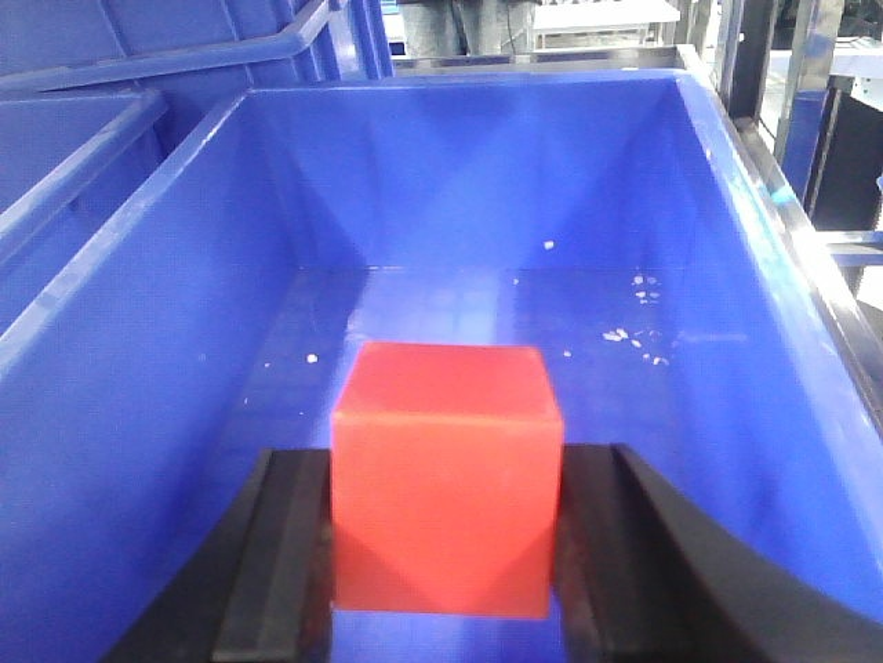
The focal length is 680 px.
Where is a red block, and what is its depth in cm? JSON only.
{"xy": [447, 470], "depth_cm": 10.5}
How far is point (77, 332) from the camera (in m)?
0.33
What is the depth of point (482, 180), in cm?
54.8
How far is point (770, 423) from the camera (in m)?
0.28
